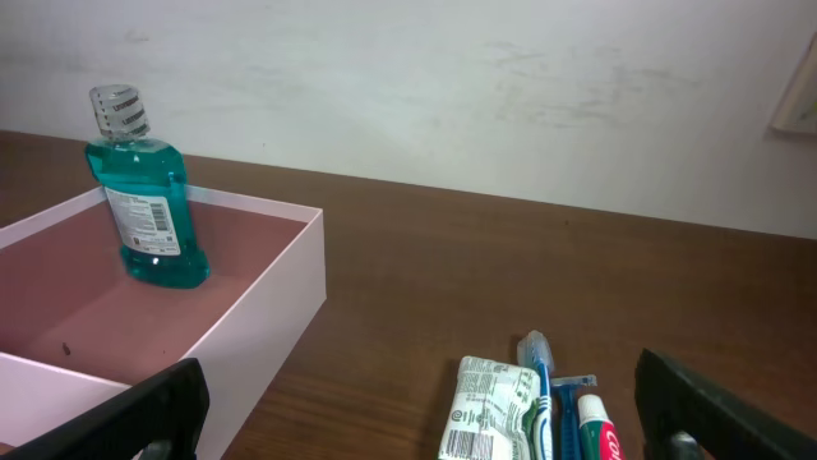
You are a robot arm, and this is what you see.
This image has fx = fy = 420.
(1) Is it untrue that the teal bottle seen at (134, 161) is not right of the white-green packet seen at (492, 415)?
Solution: no
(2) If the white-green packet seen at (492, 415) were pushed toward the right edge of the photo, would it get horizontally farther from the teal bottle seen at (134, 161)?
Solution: yes
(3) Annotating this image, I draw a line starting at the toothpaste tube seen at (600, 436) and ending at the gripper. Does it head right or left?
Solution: left
